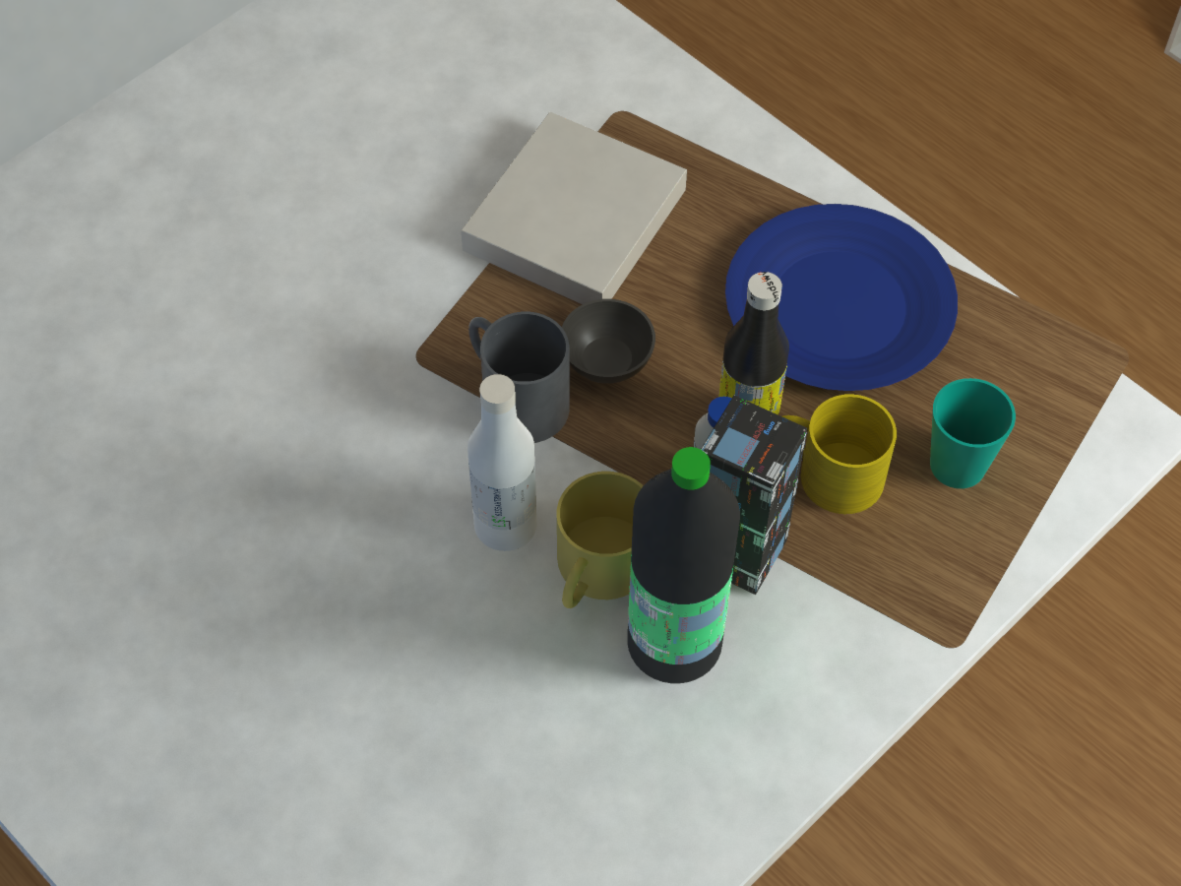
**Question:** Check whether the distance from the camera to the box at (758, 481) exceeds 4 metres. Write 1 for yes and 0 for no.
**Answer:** 0

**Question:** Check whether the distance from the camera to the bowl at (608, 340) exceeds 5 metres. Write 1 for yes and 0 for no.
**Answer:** 0

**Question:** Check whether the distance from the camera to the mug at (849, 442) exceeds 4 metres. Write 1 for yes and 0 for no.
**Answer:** 0

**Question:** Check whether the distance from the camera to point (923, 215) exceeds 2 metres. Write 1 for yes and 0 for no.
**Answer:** 1

